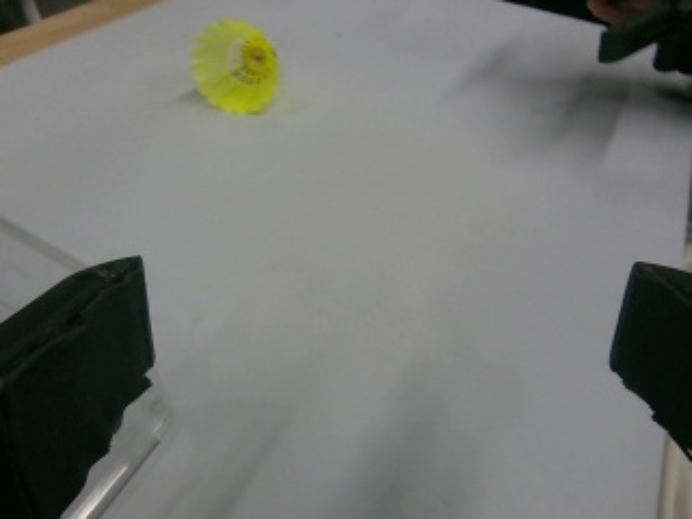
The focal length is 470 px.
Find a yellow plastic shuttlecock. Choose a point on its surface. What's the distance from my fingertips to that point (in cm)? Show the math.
Where the fingertips would meet: at (377, 290), depth ≈ 11.4 cm
Yellow plastic shuttlecock: at (234, 55), depth ≈ 33.7 cm
Ahead = object depth − fingertip depth = 33.7 − 11.4 = 22.3 cm
Right of the fingertips ≈ -8.4 cm
Down from the fingertips ≈ -15.5 cm
Straight-line distance = √(ahead² + right² + down²) = √(22.3² + (-8.4)² + (-15.5)²) = 28.4 cm
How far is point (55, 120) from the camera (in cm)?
32.5
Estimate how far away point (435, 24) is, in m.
0.480
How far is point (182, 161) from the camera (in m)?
0.307
